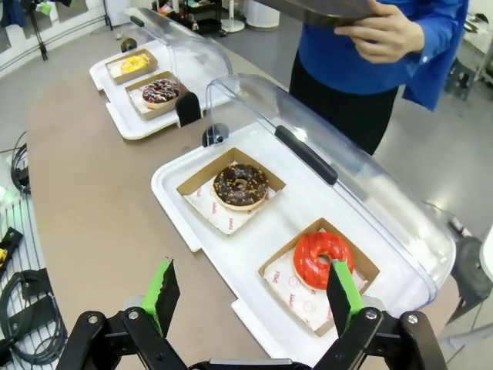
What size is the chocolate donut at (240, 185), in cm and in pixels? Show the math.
Actual size ≈ 9.2 cm
Edges: (213, 187), (267, 187)
Size in pixels = 267 − 213 = 54 px
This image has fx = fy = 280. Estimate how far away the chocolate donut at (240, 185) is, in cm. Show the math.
Distance = focal length × actual size / size in pixels = 280 × 9.2 / 54 = 47.7 cm
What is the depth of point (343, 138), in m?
0.350
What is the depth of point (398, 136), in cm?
195.1
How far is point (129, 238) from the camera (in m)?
0.443
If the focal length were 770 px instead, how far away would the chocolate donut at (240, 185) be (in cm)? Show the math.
Distance = focal length × actual size / size in pixels = 770 × 9.2 / 54 = 131.2 cm
